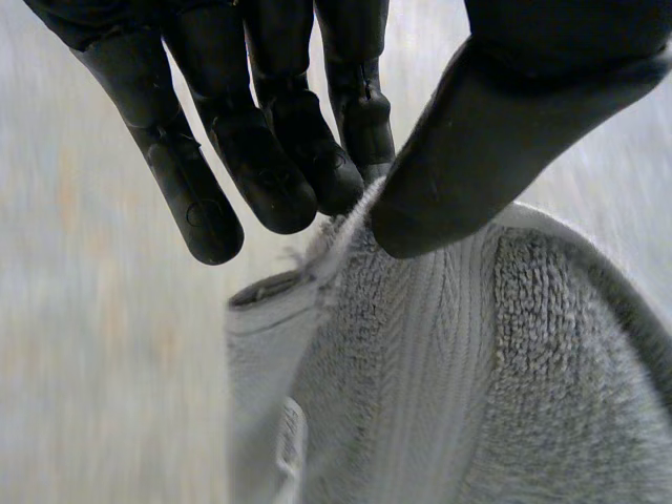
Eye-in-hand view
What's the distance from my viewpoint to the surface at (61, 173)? Roughly 19.1 inches.
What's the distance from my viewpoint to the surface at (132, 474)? Roughly 17.4 inches.
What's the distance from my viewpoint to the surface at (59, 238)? Roughly 18.4 inches.
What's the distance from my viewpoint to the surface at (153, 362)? Roughly 18.8 inches.
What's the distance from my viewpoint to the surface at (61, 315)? Roughly 17.7 inches.
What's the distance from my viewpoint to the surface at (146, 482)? Roughly 17.5 inches.
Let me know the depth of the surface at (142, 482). Roughly 17.4 inches.
